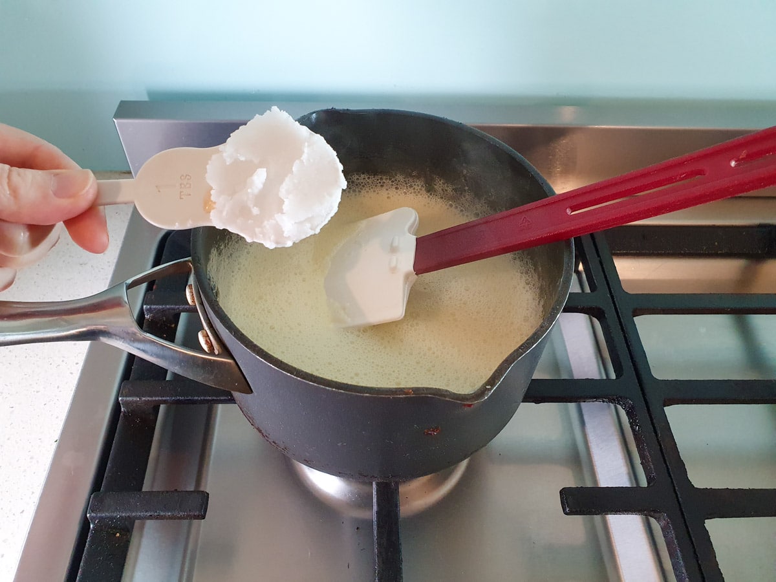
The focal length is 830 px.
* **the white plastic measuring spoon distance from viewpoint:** 315 mm
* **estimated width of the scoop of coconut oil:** 51 mm
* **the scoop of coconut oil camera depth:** 319 mm
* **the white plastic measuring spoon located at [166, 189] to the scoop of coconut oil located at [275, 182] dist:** 41 mm
